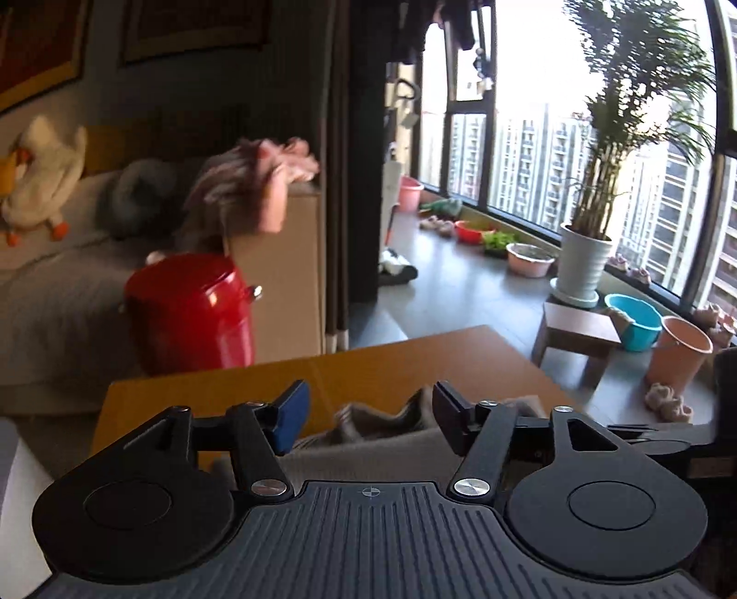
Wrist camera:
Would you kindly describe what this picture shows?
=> A black gripper is held in front of a wooden table with grey fabric on it, in a home with a sofa on the left and a bright windowed balcony on the right.
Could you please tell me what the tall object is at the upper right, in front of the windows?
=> It is a tall leafy plant in a white pot.
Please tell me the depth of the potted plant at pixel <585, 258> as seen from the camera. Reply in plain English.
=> Maybe 154.9 centimetres.
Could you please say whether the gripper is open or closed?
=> The gripper is open.
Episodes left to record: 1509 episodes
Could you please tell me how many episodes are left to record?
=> 1509 episodes
